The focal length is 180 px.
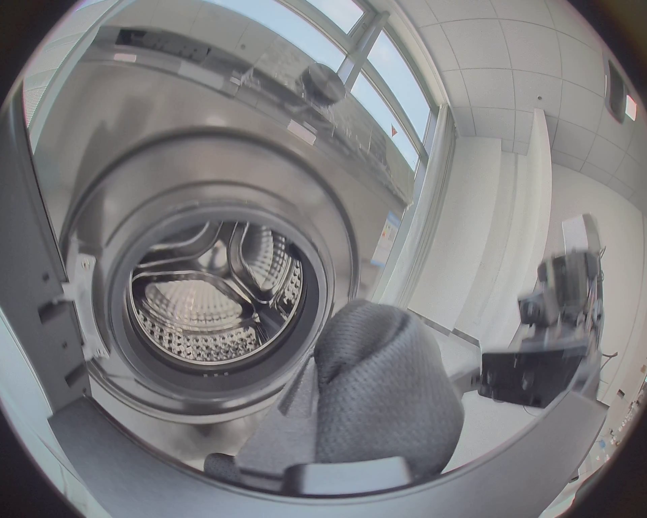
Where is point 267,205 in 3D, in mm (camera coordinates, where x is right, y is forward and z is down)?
(-65, 192, -61)

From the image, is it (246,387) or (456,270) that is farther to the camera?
(456,270)

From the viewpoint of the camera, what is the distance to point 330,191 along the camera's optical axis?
231 mm

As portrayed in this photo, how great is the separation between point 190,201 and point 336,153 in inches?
7.16

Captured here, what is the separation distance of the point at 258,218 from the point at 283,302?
0.441 meters

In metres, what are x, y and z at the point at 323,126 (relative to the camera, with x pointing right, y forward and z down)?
(0.000, 0.182, -0.160)

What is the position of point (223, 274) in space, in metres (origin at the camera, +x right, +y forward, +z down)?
(-0.280, 0.446, 0.046)

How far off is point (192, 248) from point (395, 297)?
6.234ft

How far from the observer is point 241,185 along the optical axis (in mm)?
169

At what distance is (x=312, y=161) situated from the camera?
0.196 meters

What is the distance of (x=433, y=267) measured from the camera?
208.8cm

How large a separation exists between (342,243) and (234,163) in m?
0.192

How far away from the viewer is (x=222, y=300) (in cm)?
47.0

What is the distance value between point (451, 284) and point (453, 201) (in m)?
1.104

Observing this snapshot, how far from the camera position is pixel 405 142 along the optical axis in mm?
1540

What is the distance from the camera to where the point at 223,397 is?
8.78 inches

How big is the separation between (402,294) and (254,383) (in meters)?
1.985

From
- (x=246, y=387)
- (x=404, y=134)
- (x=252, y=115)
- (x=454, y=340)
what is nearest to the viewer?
(x=252, y=115)

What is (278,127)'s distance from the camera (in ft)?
0.516

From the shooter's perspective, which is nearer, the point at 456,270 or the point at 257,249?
the point at 257,249

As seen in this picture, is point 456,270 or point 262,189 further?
point 456,270

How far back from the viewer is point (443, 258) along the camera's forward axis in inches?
79.59

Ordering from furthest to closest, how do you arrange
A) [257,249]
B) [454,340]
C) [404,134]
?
[454,340], [404,134], [257,249]
